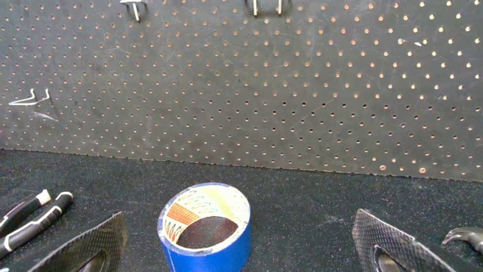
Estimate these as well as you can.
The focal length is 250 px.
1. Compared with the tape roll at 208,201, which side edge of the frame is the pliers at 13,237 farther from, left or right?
right
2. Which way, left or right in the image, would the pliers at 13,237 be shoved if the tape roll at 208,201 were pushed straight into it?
left
